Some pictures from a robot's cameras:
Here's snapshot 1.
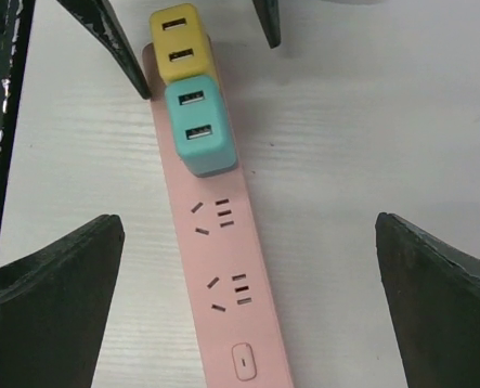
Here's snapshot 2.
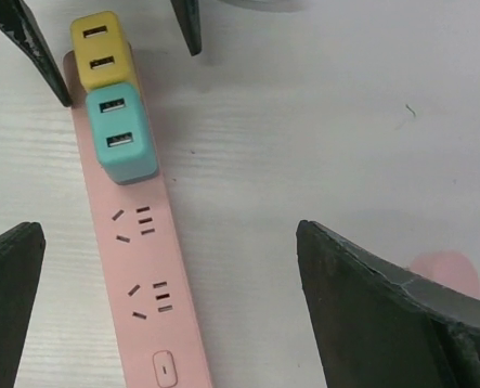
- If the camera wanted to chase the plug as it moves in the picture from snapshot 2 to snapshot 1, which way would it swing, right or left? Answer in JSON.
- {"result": "right"}
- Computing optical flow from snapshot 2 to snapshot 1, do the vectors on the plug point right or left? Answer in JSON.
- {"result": "right"}
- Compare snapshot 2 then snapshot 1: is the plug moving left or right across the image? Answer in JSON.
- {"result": "right"}
